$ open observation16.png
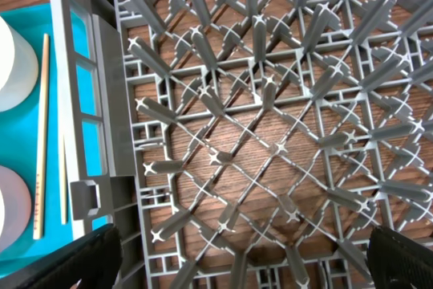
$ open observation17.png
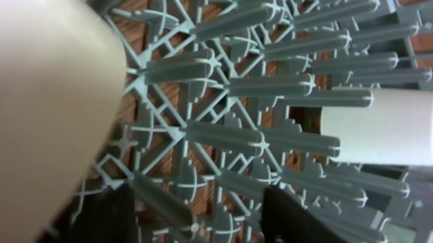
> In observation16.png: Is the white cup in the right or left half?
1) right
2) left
2
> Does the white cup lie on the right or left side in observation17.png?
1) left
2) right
2
